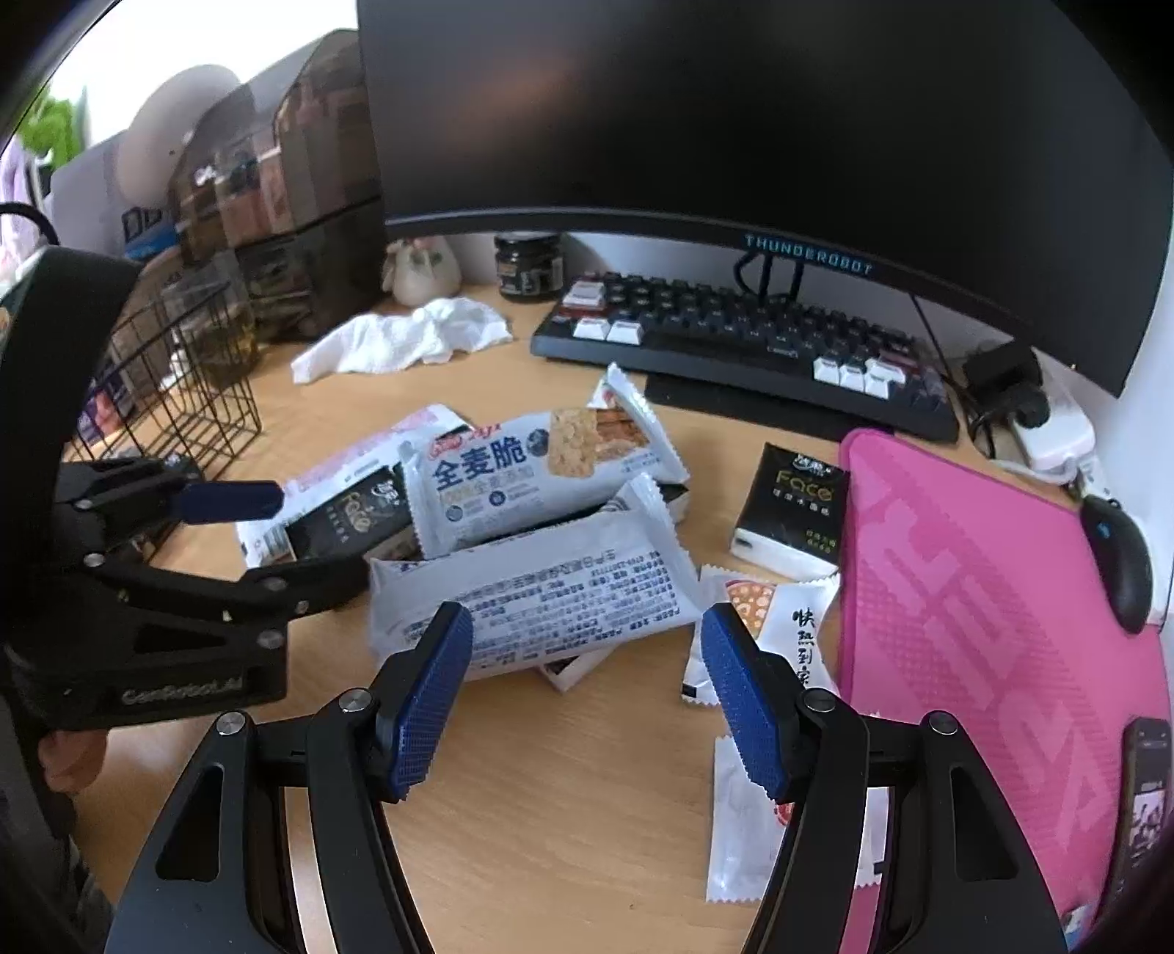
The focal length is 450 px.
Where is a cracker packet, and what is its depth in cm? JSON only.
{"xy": [529, 470], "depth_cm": 16.6}
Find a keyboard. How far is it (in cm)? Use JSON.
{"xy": [734, 346], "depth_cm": 27.3}
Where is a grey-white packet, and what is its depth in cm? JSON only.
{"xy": [536, 588], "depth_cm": 13.0}
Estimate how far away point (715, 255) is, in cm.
33.9
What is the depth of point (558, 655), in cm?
12.9
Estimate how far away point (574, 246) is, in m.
0.382
